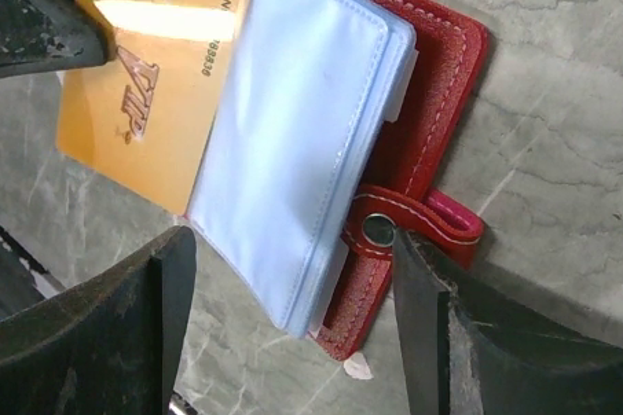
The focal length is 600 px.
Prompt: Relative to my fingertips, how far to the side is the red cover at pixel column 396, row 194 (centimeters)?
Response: 2.6 cm right or so.

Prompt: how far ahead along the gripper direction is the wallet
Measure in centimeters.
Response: Approximately 2.6 cm.

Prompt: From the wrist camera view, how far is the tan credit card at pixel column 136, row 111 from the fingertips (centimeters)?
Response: 7.5 cm from the fingertips.

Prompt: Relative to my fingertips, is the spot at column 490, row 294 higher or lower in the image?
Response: The spot at column 490, row 294 is lower in the image.

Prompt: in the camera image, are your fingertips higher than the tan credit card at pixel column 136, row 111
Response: No.

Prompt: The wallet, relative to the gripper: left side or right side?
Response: From what I can see, right.

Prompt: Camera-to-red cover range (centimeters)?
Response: Estimated at 14.8 cm.

